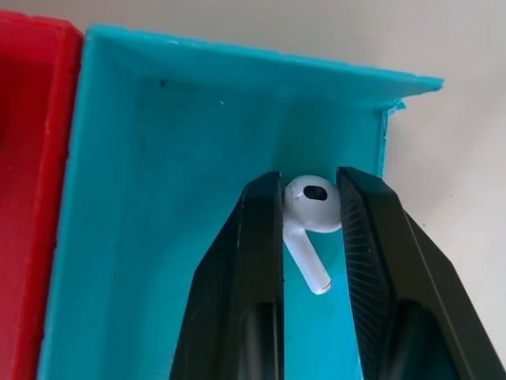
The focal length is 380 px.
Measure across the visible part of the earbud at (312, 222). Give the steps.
True span: about 3.4 cm
Opposite edges: (312, 175), (312, 291)
Apparent span = 291 - 175 = 116 px
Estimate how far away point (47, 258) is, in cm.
7.8
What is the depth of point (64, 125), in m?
0.076
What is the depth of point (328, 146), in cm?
11.4
